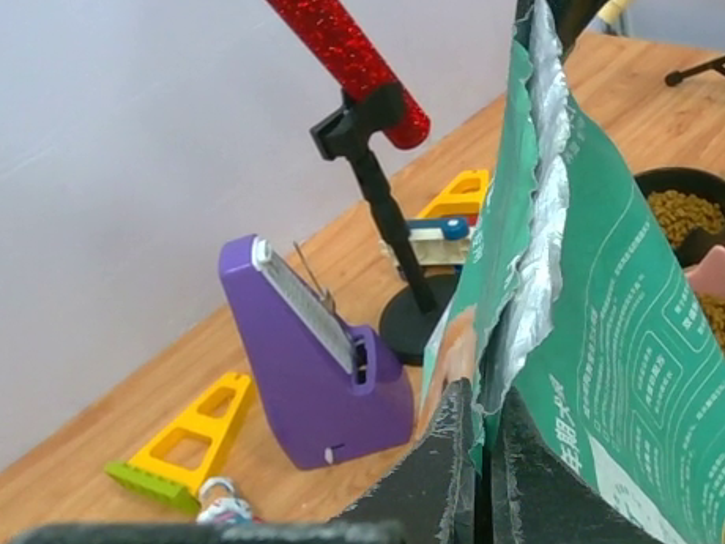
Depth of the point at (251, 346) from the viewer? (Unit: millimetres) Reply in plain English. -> Roughly 515 mm.
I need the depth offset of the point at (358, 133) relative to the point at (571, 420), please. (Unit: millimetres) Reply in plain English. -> Around 340 mm deeper.
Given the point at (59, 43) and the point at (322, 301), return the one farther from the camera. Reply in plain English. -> The point at (59, 43) is further away.
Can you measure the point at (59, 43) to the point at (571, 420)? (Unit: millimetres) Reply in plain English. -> It's about 614 mm.
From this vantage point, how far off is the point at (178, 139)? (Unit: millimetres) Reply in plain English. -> The camera is 738 mm from the point at (178, 139).
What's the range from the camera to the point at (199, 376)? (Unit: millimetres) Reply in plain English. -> About 740 mm.
